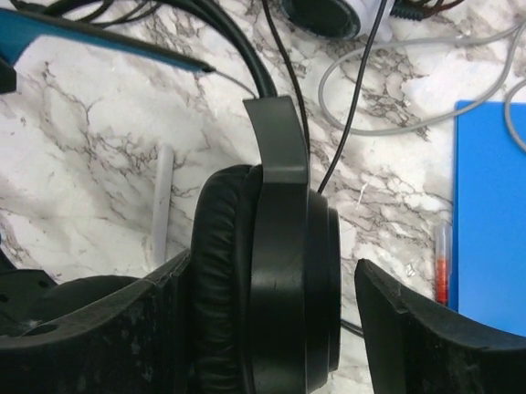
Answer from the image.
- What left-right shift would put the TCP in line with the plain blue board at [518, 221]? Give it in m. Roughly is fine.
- 0.20 m right
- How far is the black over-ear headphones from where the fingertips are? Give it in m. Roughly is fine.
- 0.03 m
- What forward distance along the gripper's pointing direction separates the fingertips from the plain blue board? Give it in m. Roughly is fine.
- 0.12 m
